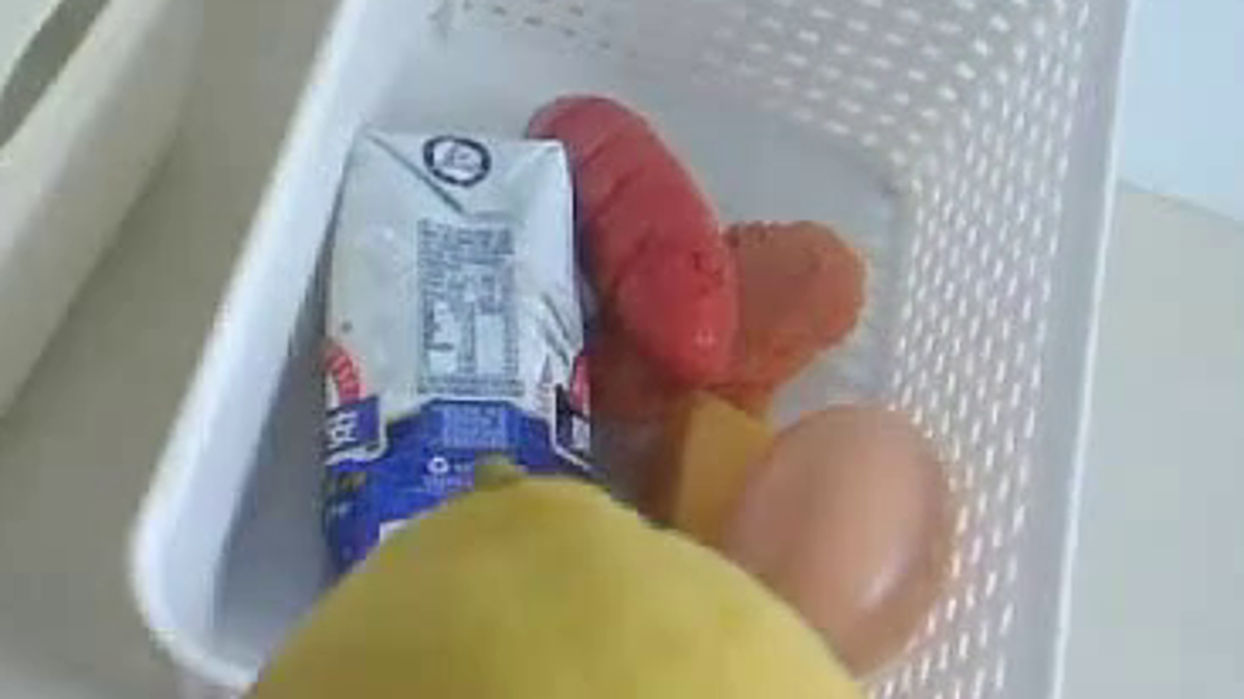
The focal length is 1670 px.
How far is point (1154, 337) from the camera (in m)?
0.419
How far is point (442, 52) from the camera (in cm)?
39.7
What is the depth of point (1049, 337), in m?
0.309
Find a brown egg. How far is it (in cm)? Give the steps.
Position in the image: (842, 510)
Edge pixels: (770, 446), (938, 599)
Size in the image = sqrt((938 - 770)**2 + (599 - 446)**2) = 227 px
Actual size ~ 4.1 cm
Depth = focal length * actual size / size in the image = 1670 * 4.1 / 227 = 30.2 cm
